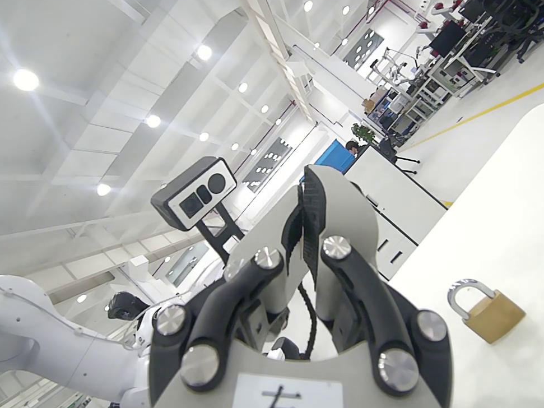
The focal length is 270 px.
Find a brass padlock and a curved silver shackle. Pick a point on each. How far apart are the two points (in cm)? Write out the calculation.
Brass padlock: pixel (493, 318), depth ≈ 23.2 cm
Curved silver shackle: pixel (458, 284), depth ≈ 24.4 cm
Offset across the image ≈ 3.8 cm
Depth offset = 24.4 - 23.2 = 1.2 cm
Distance = √(offset across the image² + depth offset²) = √(3.8² + 1.2²) = 4.0 cm
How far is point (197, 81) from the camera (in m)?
4.685
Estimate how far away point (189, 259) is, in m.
6.322
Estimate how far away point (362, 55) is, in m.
6.681
